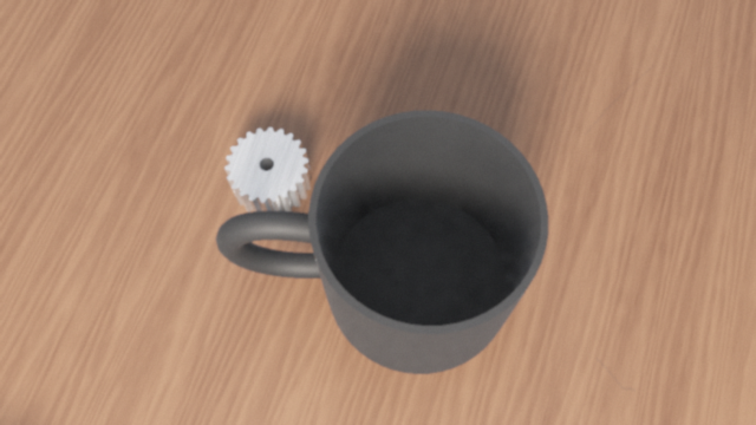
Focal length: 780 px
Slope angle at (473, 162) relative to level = 89°
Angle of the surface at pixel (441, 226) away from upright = 90°
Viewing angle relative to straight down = 22°
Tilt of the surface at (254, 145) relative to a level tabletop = 0°
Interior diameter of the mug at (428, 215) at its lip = 7 cm
